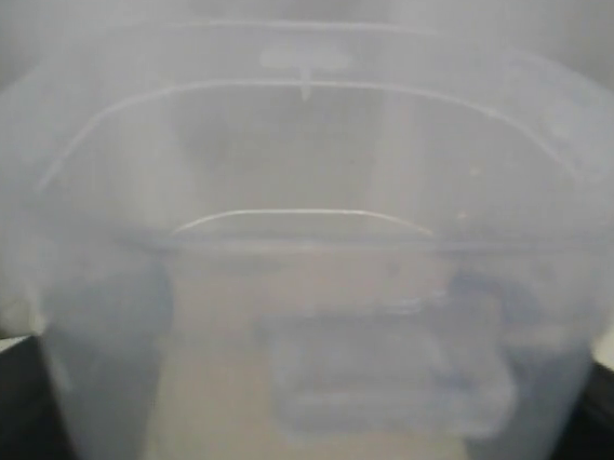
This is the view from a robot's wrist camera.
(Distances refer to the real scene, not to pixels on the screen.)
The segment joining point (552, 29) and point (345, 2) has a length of 115 millimetres.
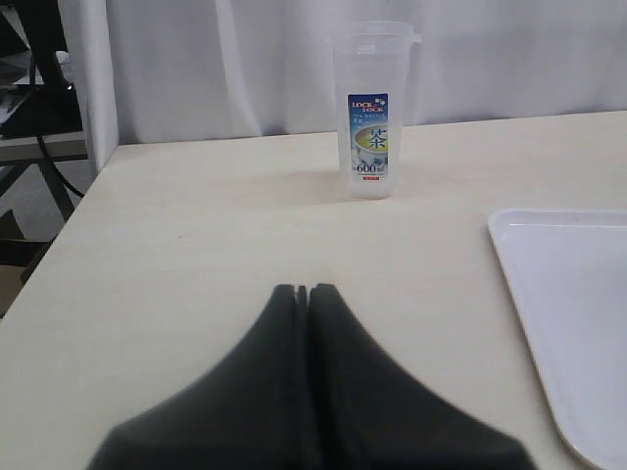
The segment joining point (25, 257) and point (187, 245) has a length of 1101 millimetres.
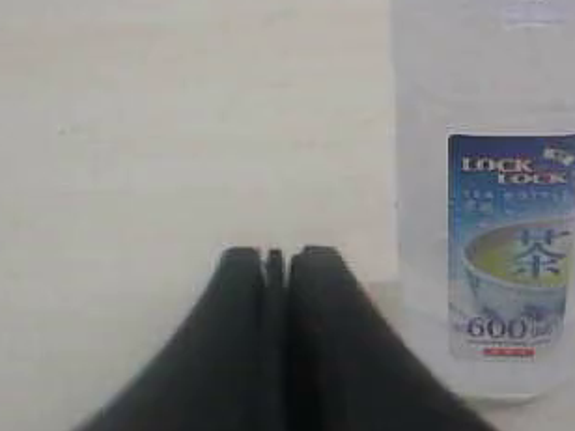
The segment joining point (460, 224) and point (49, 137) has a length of 268 millimetres.
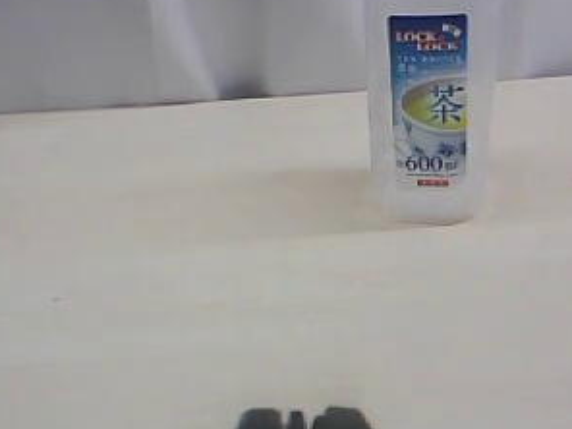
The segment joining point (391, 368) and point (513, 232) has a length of 131 millimetres.
